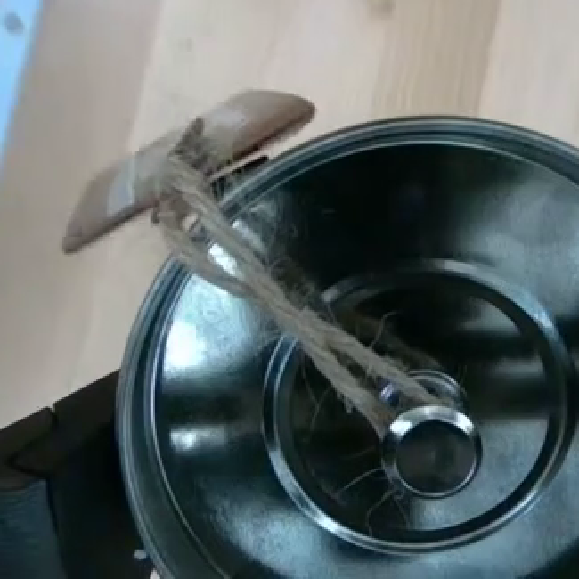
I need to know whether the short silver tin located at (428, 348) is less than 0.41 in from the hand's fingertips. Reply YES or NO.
NO
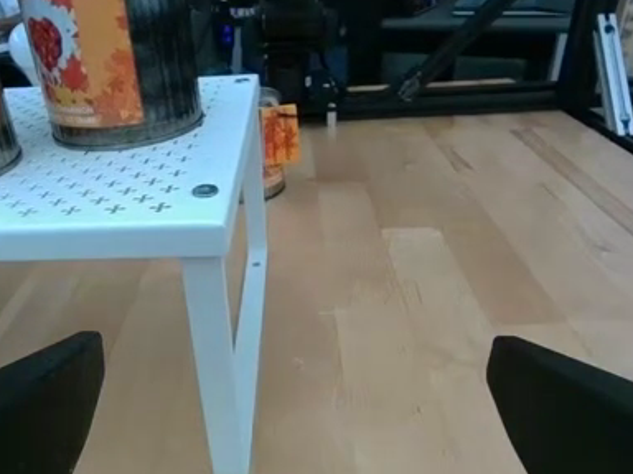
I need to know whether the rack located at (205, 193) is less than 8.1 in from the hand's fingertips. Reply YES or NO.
YES
